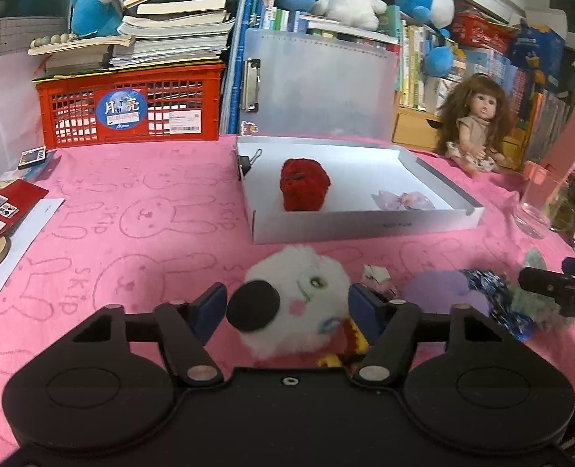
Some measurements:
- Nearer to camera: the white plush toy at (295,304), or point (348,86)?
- the white plush toy at (295,304)
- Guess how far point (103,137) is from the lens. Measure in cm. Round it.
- 46 cm
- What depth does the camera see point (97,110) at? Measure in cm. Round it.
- 43 cm
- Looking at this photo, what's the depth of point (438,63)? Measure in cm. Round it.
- 52 cm
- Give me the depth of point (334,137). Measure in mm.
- 558 mm
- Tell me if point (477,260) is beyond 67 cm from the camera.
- no
